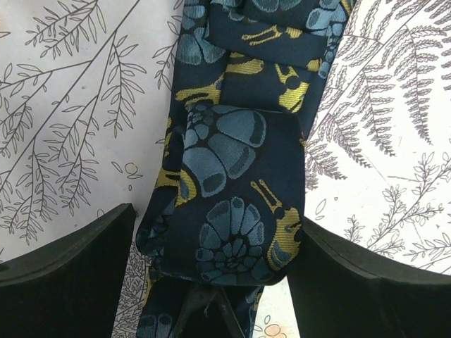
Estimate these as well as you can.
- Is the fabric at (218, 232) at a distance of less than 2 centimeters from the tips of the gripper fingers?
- No.
